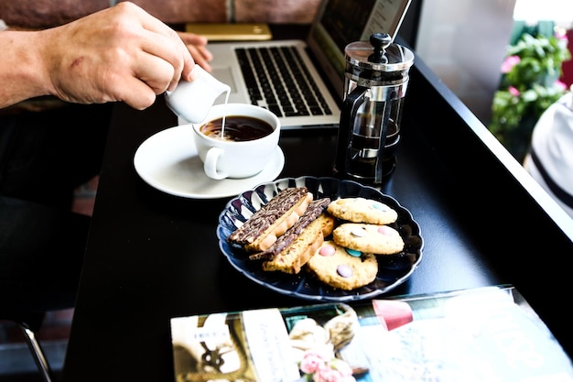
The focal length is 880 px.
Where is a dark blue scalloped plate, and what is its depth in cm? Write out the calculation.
Position in the image: (305, 279)
Endpoints: (217, 228), (420, 254)
Size in pixels = sqrt((420 - 217)**2 + (254 - 228)**2) = 205 px
Actual size ~ 18.7 cm
Depth = focal length * actual size / size in pixels = 880 * 18.7 / 205 = 80.3 cm
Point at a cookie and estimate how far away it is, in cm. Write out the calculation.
Position in the image: (272, 220)
Endpoints: (237, 245), (308, 191)
Size in pixels = sqrt((308 - 237)**2 + (245 - 191)**2) = 89 px
Actual size ~ 8.3 cm
Depth = focal length * actual size / size in pixels = 880 * 8.3 / 89 = 82.1 cm
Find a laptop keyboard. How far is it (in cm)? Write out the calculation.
Position in the image: (280, 81)
Endpoints: (236, 49), (325, 114)
Size in pixels = sqrt((325 - 236)**2 + (114 - 49)**2) = 110 px
Actual size ~ 14.5 cm
Depth = focal length * actual size / size in pixels = 880 * 14.5 / 110 = 116.0 cm
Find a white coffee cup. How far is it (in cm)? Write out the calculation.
Position in the image: (232, 149)
Endpoints: (201, 159), (279, 122)
Size in pixels = sqrt((279 - 201)**2 + (159 - 122)**2) = 86 px
Actual size ~ 8.8 cm
Depth = focal length * actual size / size in pixels = 880 * 8.8 / 86 = 90.0 cm
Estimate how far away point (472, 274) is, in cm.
82.1
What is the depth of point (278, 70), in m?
1.195
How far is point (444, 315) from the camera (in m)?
0.757
